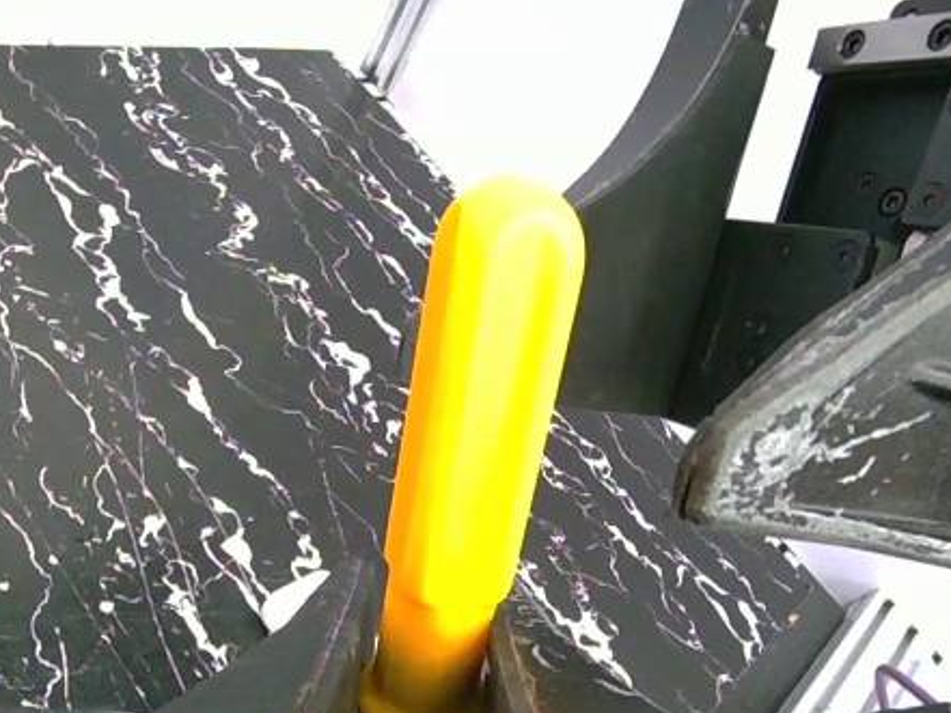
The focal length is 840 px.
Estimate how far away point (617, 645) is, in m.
0.572
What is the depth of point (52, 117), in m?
0.611
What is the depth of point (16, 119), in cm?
59.3
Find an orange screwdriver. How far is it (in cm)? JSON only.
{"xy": [503, 287], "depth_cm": 9.2}
